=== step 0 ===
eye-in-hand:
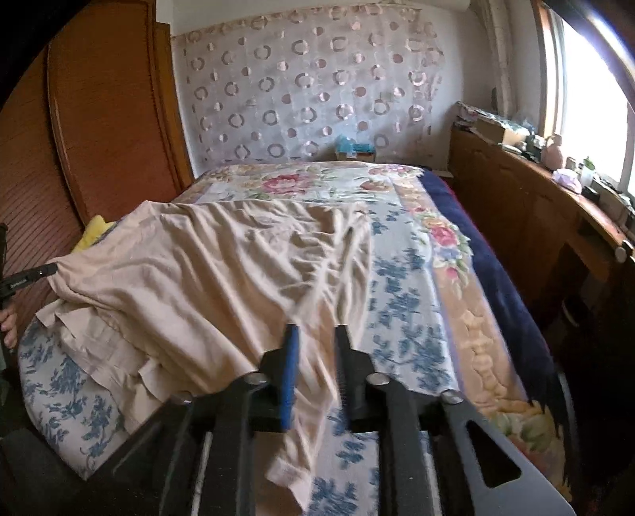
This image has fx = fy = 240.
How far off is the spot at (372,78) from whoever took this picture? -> Roughly 1448 millimeters
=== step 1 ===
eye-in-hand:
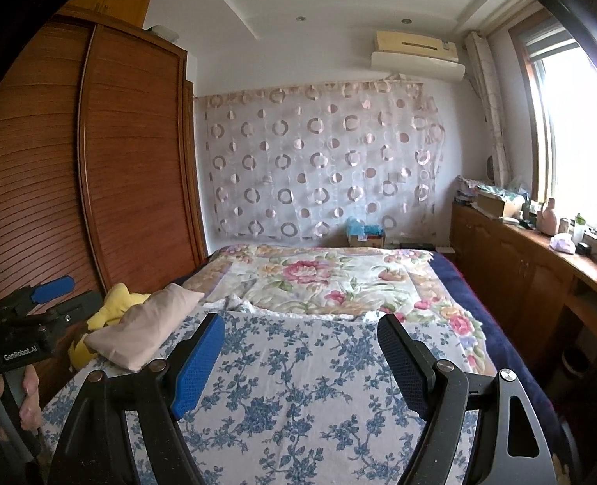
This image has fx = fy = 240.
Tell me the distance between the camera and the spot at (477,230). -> Roughly 1503 millimeters
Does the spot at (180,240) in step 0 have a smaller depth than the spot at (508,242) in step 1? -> Yes
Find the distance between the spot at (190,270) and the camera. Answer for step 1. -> Roughly 1282 millimeters
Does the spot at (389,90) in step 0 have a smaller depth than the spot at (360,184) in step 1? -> Yes
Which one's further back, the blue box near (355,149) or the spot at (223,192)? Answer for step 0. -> The blue box near (355,149)
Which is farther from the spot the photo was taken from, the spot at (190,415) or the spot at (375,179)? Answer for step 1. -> The spot at (375,179)
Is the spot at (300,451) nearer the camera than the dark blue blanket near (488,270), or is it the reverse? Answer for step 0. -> The spot at (300,451)
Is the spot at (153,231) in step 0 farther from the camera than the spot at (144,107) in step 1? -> No
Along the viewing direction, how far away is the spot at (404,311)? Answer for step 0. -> Roughly 218 millimeters
